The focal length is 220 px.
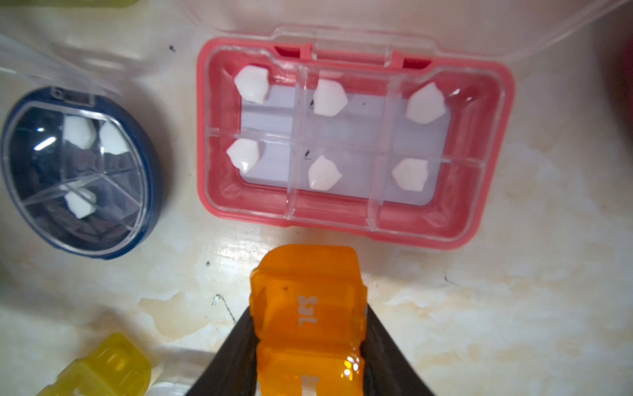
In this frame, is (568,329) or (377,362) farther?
(568,329)

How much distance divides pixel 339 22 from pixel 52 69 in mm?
140

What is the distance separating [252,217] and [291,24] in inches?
3.18

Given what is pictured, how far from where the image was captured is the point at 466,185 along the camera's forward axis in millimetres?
90

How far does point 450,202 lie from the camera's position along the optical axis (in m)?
0.095

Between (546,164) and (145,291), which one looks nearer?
(546,164)

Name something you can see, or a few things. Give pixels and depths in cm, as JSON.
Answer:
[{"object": "translucent orange plastic day case", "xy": [308, 284], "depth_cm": 7.8}, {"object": "coral-red rectangular six-compartment pillbox", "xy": [346, 228], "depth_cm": 9.6}]

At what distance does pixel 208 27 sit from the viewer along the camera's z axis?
0.099 metres

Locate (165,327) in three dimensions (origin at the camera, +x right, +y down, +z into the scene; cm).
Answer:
(-8.8, 7.6, 13.4)

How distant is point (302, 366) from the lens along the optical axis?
0.082 metres

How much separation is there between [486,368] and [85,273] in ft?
0.769

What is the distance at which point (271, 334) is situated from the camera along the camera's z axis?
0.266 ft

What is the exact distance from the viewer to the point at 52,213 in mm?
109

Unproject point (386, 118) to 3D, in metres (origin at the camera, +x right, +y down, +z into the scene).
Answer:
(0.033, -0.030, 0.096)

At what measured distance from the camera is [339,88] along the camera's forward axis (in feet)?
0.299

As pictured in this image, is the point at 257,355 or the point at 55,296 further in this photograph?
the point at 55,296

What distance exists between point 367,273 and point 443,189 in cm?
5.3

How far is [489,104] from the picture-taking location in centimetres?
8.2
